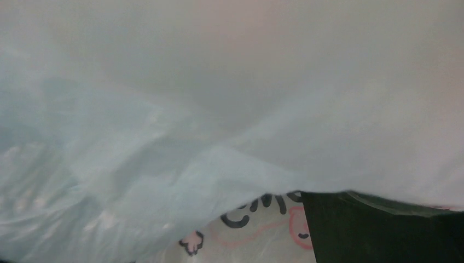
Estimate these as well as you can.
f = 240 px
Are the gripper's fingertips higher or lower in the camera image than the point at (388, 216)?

The gripper's fingertips are higher in the camera image.

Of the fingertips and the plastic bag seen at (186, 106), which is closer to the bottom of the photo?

The fingertips are closer to the bottom edge than the plastic bag seen at (186, 106).

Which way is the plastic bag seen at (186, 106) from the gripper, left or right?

Left, I think.

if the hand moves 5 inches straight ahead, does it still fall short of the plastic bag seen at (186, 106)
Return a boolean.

False

